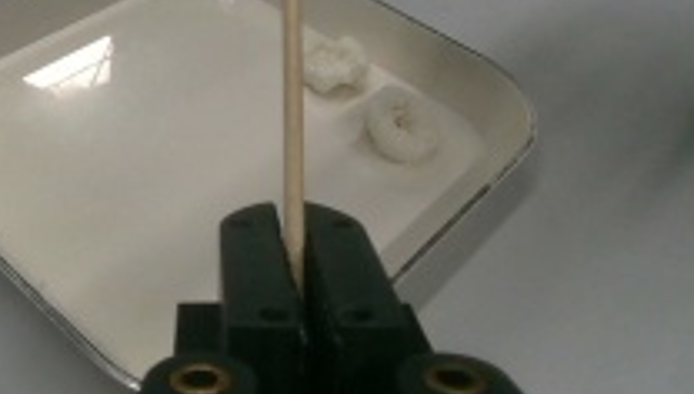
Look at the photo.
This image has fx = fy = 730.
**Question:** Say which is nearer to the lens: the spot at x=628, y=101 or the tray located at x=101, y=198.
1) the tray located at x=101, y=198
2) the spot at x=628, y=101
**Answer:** 1)

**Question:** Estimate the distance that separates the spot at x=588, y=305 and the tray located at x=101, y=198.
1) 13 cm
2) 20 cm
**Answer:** 1)

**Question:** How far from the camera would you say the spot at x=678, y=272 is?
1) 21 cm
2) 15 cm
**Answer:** 1)

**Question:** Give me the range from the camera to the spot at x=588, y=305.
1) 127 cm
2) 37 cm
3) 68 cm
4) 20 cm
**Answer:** 4)

